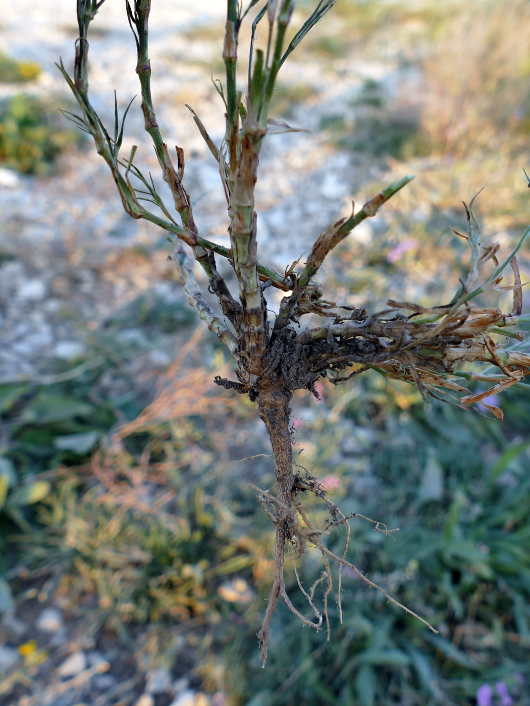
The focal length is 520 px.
the green stem at column 348, row 228 distance from viewpoint	0.126 m
